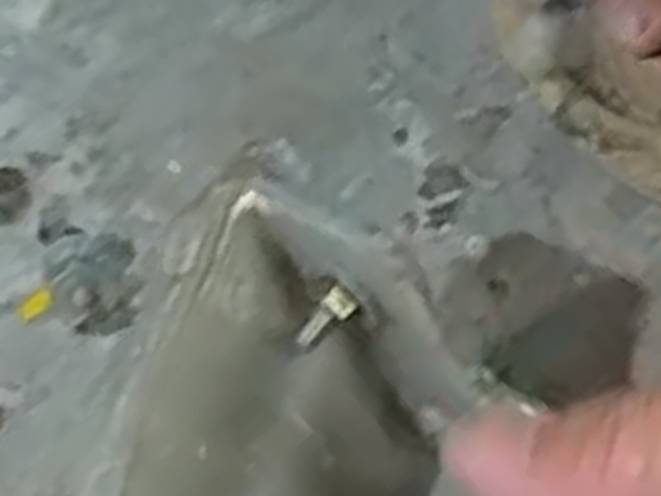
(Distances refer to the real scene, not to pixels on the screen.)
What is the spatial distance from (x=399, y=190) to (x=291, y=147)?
3.5 centimetres

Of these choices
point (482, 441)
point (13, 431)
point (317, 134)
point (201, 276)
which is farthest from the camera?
point (317, 134)

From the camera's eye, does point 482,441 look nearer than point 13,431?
Yes

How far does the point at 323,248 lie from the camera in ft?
0.832

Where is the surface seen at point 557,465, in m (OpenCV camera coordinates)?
(0.035, 0.034, 0.199)

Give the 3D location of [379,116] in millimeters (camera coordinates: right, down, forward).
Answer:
(15, -39, 389)

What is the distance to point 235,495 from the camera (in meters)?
0.239

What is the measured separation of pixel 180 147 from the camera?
1.271 feet

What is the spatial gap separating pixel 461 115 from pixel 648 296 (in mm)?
79

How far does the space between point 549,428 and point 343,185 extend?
0.592ft

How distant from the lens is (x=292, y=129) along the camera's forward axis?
1.271 feet

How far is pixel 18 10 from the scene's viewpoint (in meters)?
0.420

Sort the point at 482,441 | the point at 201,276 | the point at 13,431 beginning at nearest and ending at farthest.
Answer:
the point at 482,441, the point at 201,276, the point at 13,431

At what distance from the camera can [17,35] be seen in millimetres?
415

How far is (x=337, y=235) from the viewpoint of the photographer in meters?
0.249

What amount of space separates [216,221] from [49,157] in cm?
15.0

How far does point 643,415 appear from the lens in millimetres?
195

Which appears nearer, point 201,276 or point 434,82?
point 201,276

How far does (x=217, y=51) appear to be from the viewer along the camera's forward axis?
1.327ft

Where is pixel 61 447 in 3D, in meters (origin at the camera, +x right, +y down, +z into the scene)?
(-0.069, 0.051, 0.343)

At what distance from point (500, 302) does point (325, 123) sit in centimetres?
7.8

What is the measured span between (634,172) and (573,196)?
3.4cm
